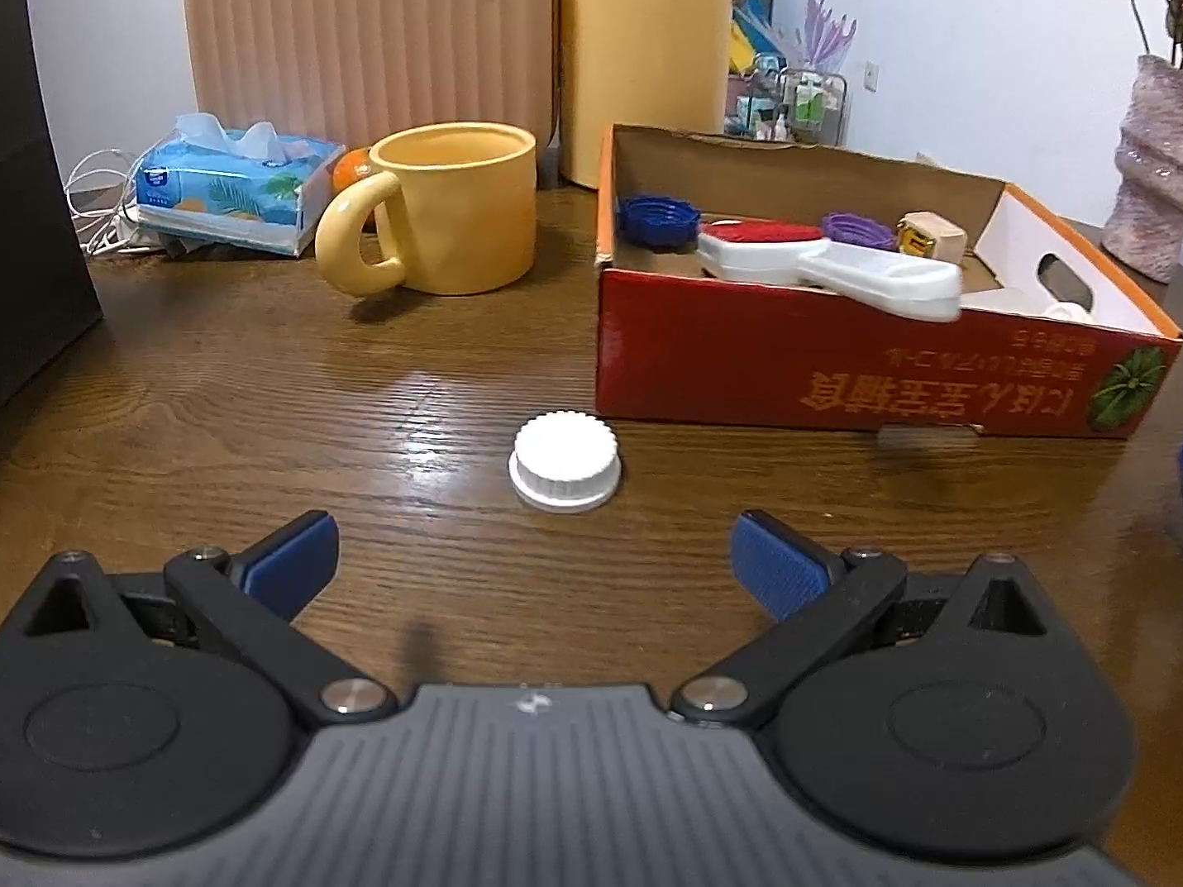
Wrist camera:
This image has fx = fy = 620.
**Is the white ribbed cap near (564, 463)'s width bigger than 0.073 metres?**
nope

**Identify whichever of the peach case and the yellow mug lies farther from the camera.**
the peach case

